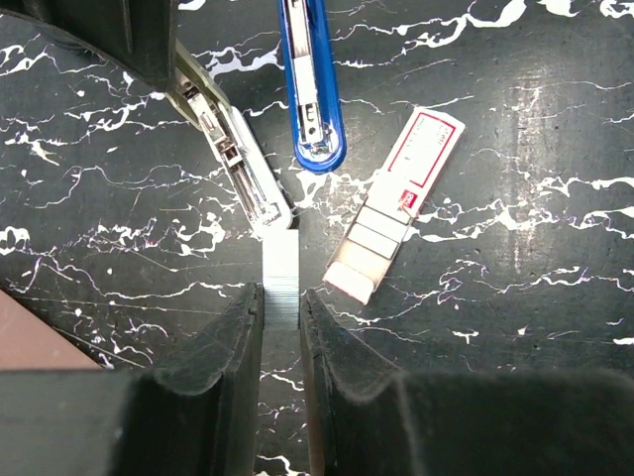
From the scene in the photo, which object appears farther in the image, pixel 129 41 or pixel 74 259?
pixel 74 259

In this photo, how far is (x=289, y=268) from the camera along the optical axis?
14.3 centimetres

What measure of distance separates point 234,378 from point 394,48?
289 millimetres

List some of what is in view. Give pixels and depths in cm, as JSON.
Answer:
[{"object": "magazine", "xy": [237, 159], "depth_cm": 29.8}, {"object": "stapler", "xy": [311, 89], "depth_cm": 28.6}]

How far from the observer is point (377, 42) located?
1.006 ft

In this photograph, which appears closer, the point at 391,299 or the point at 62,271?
the point at 391,299

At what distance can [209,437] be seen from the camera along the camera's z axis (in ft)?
0.166

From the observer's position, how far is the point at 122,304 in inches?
13.66

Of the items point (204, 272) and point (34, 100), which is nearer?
point (204, 272)

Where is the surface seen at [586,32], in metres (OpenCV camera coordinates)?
(0.170, -0.130, 0.281)

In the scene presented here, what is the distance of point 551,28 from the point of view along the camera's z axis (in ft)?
0.936

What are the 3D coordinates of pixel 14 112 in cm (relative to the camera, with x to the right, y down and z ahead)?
(-27.5, -11.4, 36.9)

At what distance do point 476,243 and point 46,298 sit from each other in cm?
35.8

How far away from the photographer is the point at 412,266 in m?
0.302

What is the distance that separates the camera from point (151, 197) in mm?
342

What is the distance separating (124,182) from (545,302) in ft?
1.069

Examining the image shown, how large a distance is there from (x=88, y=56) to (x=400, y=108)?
26.7cm

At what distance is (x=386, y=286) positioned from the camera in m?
0.305
